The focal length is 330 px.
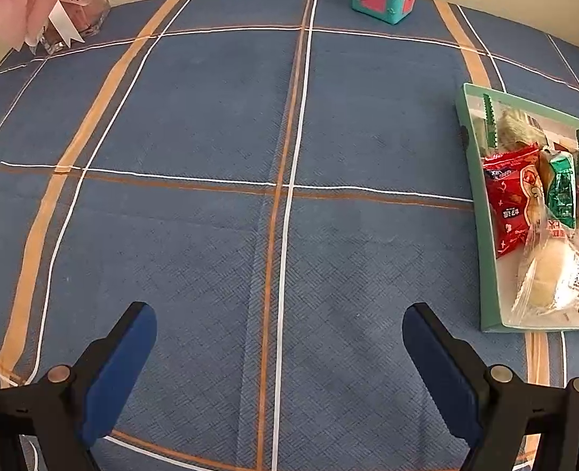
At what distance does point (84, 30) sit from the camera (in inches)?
14.76

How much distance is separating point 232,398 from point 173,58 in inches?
13.88

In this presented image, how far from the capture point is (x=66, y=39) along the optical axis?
0.336m

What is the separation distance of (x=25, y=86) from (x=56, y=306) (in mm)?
383

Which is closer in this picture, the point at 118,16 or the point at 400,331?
the point at 400,331

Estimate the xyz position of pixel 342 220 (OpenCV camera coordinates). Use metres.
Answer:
(0.039, -0.011, 0.239)

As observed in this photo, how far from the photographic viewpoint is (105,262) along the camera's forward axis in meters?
0.229

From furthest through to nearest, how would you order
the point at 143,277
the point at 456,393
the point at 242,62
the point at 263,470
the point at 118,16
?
the point at 118,16
the point at 242,62
the point at 143,277
the point at 263,470
the point at 456,393

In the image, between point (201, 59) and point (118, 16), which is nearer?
point (201, 59)

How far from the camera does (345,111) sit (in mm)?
281

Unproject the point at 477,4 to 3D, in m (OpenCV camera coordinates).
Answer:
(0.333, -0.389, 0.391)

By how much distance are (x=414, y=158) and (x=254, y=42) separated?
22.3 centimetres

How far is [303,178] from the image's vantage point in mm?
254

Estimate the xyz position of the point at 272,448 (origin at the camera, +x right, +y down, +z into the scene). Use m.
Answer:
(-0.009, 0.135, 0.176)

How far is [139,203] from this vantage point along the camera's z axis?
250mm

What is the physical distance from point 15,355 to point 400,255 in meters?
0.327

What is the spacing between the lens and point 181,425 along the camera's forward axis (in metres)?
0.182

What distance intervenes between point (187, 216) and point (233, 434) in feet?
0.531

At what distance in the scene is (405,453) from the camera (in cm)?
16.9

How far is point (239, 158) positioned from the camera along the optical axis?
0.264 m

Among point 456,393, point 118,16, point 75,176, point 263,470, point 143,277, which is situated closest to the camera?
point 456,393

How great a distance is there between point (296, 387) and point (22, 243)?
0.904 feet
